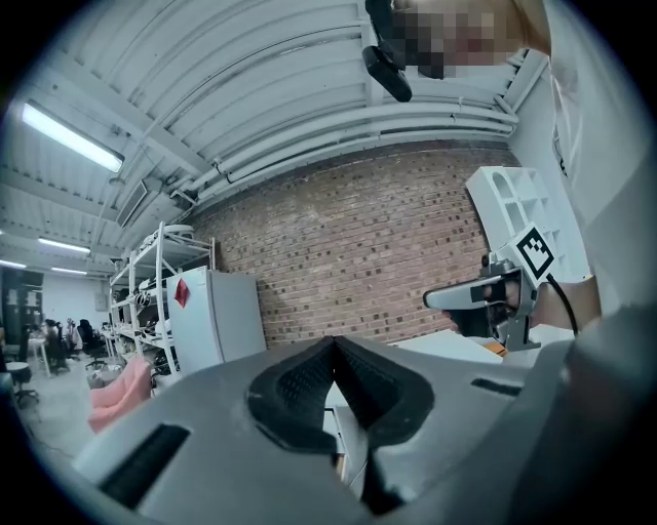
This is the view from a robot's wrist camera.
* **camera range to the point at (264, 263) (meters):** 1.393
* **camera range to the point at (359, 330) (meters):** 1.171
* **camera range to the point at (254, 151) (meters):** 1.097
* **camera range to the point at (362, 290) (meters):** 1.209
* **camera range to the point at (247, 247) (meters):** 1.450
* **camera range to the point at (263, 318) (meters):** 1.325
